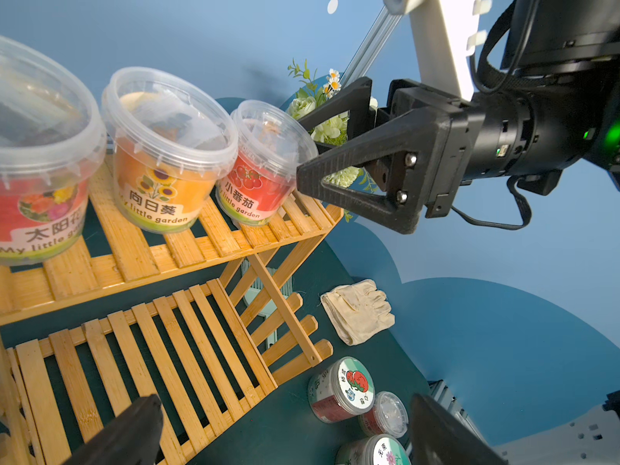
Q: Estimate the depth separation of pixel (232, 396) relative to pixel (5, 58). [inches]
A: Estimated 10.2 in.
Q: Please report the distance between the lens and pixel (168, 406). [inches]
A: About 12.4 in.
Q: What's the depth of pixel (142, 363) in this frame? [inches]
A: 12.4 in or so.
